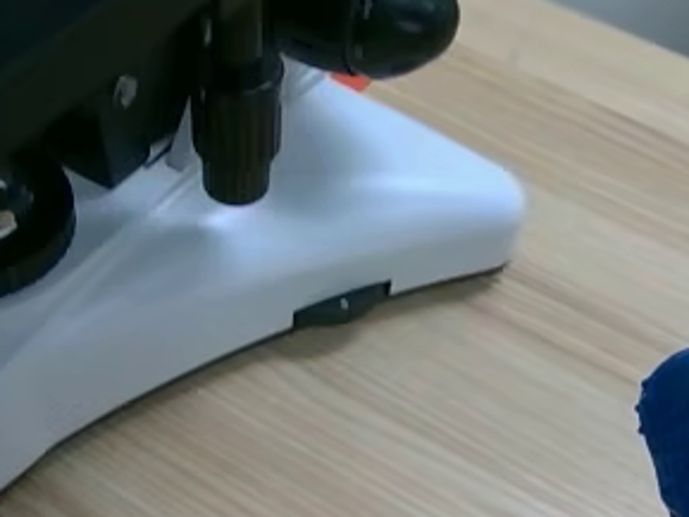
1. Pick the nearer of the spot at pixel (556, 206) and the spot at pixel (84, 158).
The spot at pixel (84, 158)
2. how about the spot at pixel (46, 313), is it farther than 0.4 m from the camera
No
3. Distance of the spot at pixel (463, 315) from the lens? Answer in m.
0.40 m
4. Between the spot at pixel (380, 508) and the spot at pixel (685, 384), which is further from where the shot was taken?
The spot at pixel (380, 508)
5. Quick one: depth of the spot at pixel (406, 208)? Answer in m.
0.37 m
